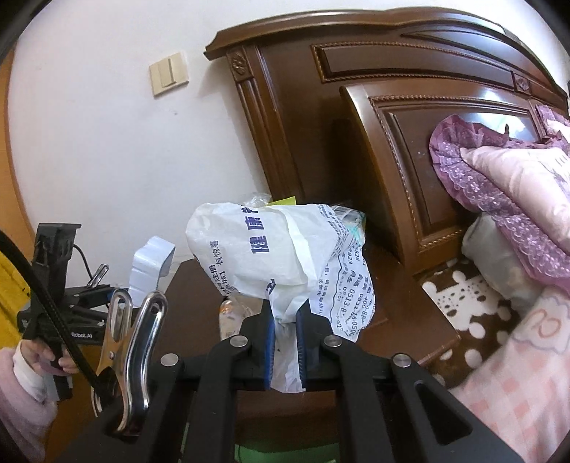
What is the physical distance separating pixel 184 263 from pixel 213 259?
1.608ft

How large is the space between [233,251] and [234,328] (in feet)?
0.725

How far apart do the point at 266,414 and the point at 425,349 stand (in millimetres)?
176

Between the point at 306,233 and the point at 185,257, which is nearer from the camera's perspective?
the point at 306,233

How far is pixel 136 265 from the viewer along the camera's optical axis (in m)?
0.177

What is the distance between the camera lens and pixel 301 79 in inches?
14.71

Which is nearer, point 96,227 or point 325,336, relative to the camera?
point 325,336

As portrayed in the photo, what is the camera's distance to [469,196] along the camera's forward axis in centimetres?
28.3

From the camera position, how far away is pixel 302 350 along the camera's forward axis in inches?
2.93

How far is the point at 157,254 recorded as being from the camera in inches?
7.68

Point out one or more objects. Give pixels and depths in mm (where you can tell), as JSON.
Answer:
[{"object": "purple lace-edged quilt", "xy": [506, 177]}, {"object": "beige switch", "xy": [169, 73], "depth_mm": 354}, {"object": "bag", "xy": [272, 257], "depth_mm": 107}]

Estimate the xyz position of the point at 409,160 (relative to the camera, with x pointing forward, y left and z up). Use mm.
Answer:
(321, -208, 120)

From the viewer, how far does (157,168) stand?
17.56 inches

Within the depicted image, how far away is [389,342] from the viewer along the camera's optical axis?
20.3cm

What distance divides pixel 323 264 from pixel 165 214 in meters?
0.496

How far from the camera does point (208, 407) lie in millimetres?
43

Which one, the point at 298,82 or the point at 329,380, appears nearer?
the point at 329,380

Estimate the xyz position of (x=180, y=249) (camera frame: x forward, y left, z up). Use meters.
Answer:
(0.535, 0.269, -0.046)
